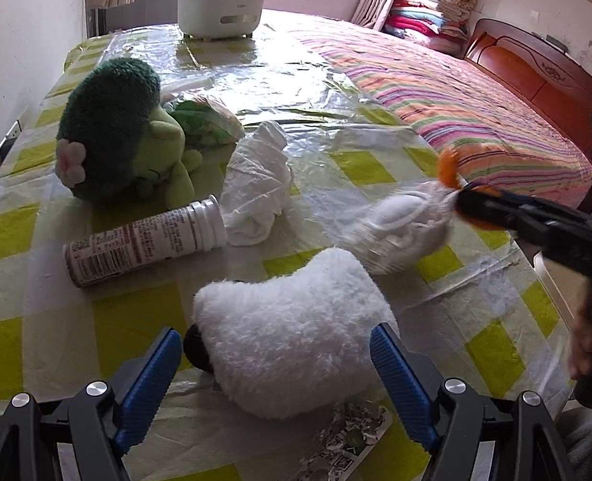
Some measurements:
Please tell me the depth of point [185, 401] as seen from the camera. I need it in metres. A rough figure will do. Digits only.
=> 0.12
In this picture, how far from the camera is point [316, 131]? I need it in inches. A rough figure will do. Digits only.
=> 12
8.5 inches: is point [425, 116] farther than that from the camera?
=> yes
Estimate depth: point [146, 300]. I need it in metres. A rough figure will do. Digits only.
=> 0.15
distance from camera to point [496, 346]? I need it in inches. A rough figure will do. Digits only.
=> 7
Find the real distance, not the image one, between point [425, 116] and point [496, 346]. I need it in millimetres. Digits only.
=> 420
